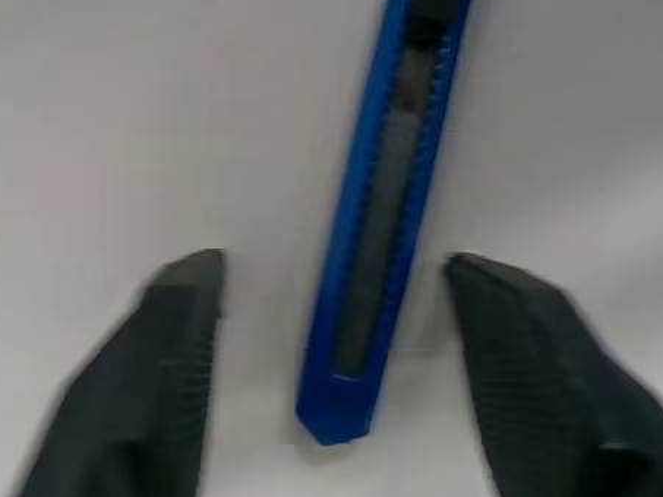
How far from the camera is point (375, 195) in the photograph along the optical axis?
9.7 cm

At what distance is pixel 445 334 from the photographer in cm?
10.0

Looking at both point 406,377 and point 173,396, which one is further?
point 406,377

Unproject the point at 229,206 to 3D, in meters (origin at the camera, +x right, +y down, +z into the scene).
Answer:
(-0.018, -0.007, 0.098)

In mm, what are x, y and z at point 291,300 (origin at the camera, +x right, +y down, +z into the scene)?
(-7, 9, 99)

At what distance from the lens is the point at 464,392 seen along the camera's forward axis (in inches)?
3.88

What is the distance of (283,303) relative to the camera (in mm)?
99

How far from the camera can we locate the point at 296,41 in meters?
0.097

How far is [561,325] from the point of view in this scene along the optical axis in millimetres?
74

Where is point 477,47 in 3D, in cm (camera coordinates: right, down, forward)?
(2.4, -3.3, 9.6)

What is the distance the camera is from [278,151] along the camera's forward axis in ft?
0.321

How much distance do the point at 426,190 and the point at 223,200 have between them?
3.4 cm

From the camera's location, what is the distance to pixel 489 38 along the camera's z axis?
0.315 ft

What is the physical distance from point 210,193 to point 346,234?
24 millimetres

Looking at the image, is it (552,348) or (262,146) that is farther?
(262,146)

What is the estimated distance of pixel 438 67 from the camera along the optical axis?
96 millimetres

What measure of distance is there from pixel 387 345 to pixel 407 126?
3.7cm

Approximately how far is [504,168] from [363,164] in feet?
0.077

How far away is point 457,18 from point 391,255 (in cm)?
4.1

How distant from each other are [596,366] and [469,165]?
1.59 inches

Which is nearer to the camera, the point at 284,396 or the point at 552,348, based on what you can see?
the point at 552,348
